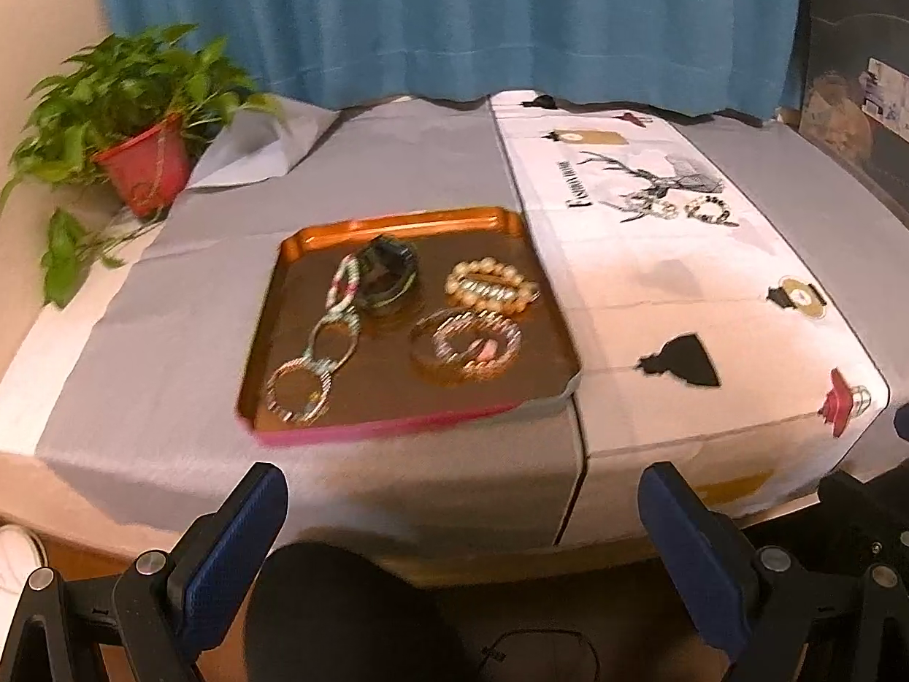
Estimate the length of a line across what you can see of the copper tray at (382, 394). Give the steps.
Physical size ≈ 25.8 cm
Edges: (252, 343), (557, 304)
Apparent size = √((557 − 252)² + (343 − 304)²) = 307 px
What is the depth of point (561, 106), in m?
0.73
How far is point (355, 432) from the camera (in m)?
0.29
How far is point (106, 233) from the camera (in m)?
0.56
